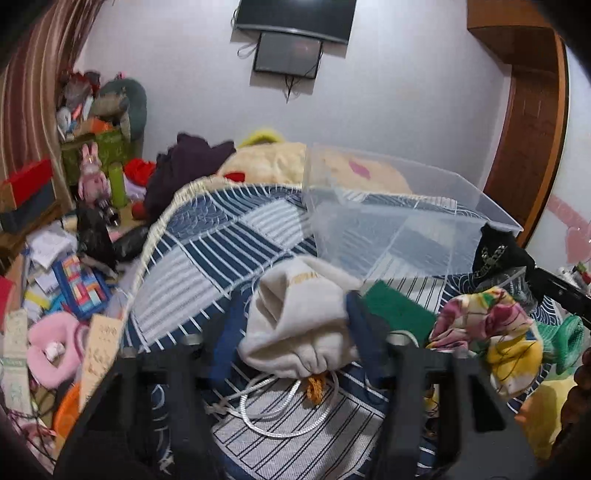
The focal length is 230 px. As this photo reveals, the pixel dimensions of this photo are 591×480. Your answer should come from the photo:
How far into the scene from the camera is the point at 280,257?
204mm

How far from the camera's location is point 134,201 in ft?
2.356

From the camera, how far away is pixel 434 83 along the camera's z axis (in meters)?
1.214

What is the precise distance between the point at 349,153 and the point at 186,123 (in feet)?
4.828

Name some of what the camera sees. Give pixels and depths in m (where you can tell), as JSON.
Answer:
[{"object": "blue patterned bed cover", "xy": [207, 251], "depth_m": 0.199}, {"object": "wooden door", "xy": [525, 122]}, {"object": "cream drawstring pouch", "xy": [301, 321], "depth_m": 0.098}, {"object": "bin", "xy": [406, 214], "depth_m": 0.144}, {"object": "floral cloth", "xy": [491, 332]}]

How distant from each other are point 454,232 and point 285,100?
1460 mm

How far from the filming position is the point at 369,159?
0.279 m

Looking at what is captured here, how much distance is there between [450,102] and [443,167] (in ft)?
1.985

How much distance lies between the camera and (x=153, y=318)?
0.443 ft

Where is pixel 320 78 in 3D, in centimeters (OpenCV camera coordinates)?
(15.6, -105.5, 121.6)

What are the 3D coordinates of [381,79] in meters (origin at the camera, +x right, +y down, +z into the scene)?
(0.594, -1.116, 1.224)

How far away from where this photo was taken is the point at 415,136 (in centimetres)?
148.0

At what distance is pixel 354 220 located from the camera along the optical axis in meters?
0.143

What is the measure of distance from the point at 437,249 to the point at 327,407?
155 mm

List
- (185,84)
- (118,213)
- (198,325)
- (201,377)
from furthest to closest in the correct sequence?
(185,84) → (118,213) → (198,325) → (201,377)

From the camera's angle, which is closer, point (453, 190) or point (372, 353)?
point (372, 353)

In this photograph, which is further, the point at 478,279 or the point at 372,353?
the point at 478,279

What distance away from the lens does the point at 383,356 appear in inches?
2.60
